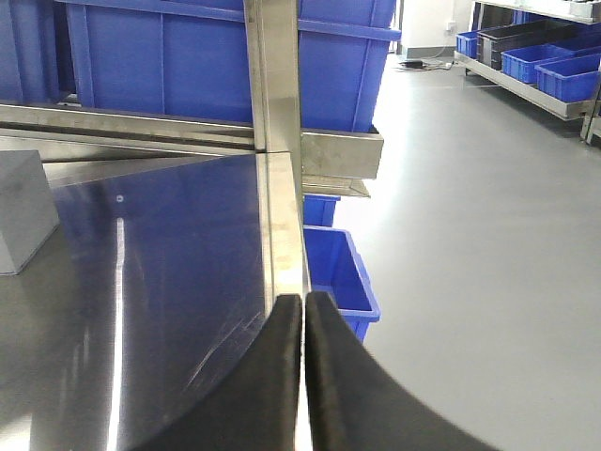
The image puts the spot at pixel [257, 396] at a depth of 7cm.
The camera sees the spot at pixel [312, 355] at a depth of 9cm.
The z-distance from the camera to the spot at pixel [321, 393] is 8cm.
